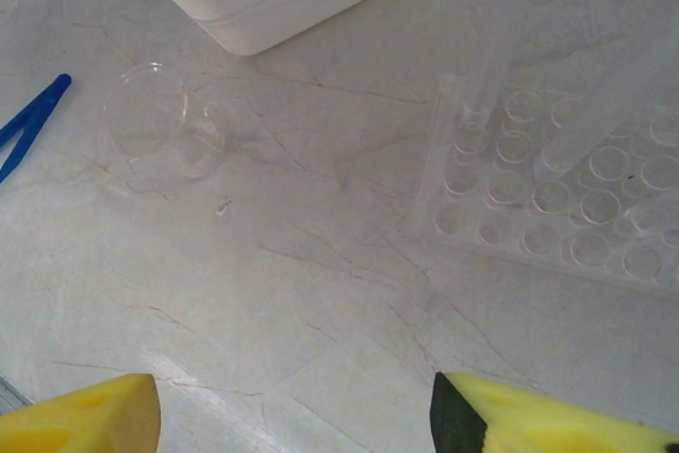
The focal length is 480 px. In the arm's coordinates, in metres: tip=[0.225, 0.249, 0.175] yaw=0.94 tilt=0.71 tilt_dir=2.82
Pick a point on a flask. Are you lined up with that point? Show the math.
Flask: at (173, 123)
Going straight down, the gripper lands at: (375, 348)
Error right in the picture ≈ -0.118 m
Error up in the picture ≈ 0.137 m
Picture right, in the arm's axes = (cos(yaw), sin(yaw)) = (cos(0.94), sin(0.94)) = (0.590, 0.808)
Picture up, in the arm's axes = (-sin(yaw), cos(yaw)) = (-0.808, 0.590)
Move = error right · picture right + error up · picture up = -0.118 · (0.590, 0.808) + 0.137 · (-0.808, 0.590) = (-0.180, -0.015) m
Target = tip + move = (0.225, 0.249) + (-0.180, -0.015) = (0.045, 0.234) m
Distance to move = √((-0.180)² + (-0.015)²) = 0.181 m
Lined up (within 0.02 m)? 0.181 ≥ 0.02, so no
